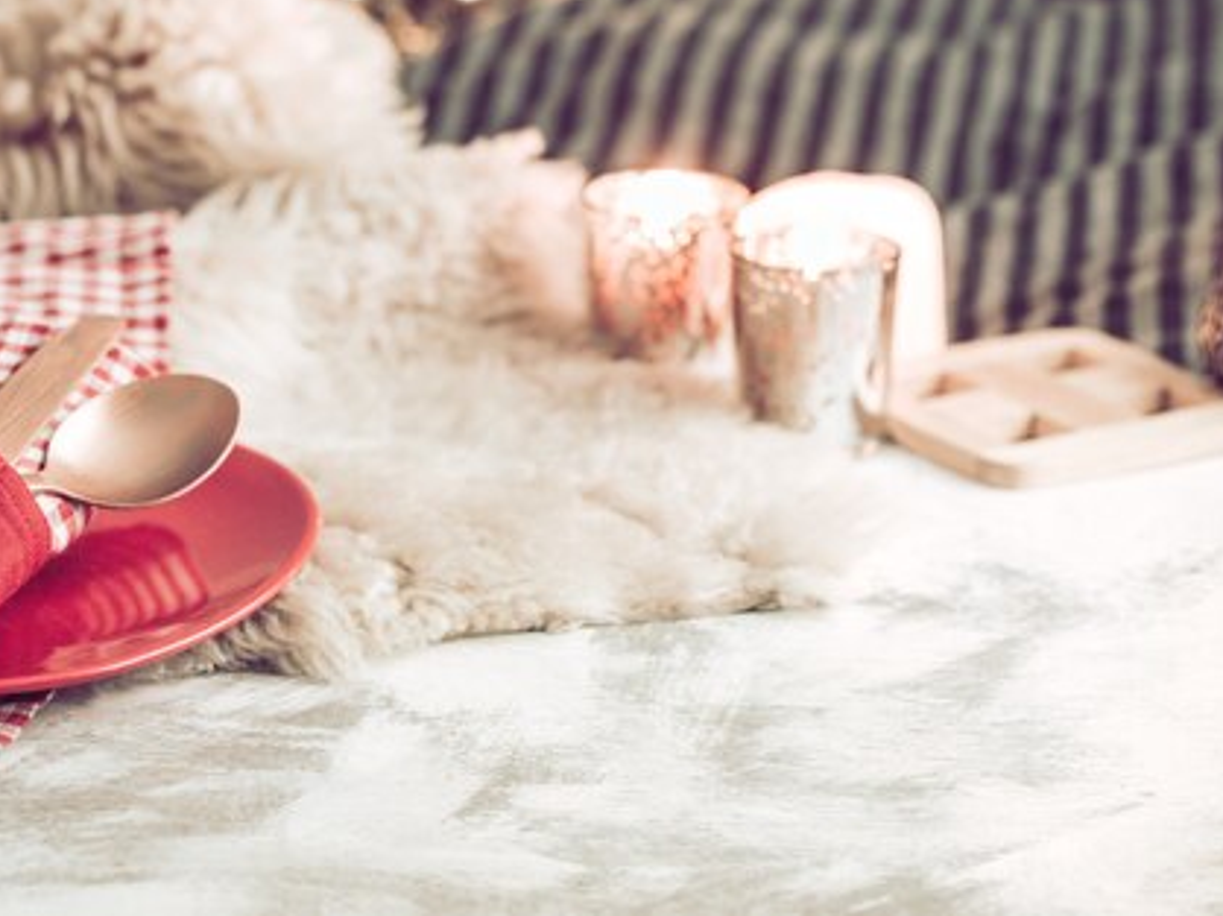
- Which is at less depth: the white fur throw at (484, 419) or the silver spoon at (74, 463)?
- The silver spoon.
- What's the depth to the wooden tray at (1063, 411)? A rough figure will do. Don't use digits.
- One hundred thirteen centimetres.
